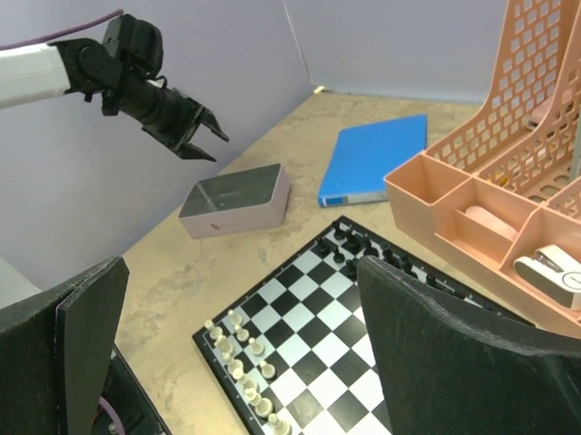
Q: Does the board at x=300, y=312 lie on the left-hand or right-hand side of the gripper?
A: I'd say right.
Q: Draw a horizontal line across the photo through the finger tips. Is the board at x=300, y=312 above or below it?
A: The board at x=300, y=312 appears below the finger tips in the photo.
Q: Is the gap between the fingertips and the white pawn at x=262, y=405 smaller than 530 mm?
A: yes
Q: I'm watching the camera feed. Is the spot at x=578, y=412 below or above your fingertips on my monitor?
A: In the frame, the spot at x=578, y=412 is below the fingertips.
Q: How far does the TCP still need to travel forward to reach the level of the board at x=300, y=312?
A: 14.1 cm or so.
